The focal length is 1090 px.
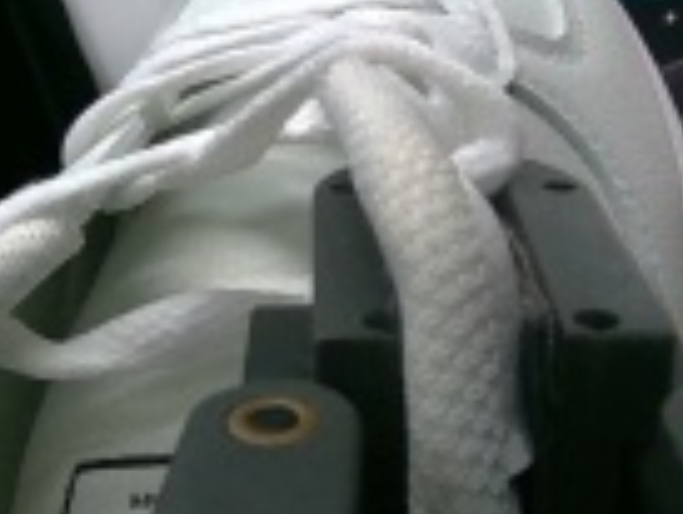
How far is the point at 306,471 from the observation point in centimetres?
7.0

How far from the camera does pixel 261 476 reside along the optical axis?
0.227ft

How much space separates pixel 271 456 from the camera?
71mm

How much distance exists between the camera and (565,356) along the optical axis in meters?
0.080

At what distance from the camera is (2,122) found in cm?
140.1

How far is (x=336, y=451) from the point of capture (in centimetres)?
7.2
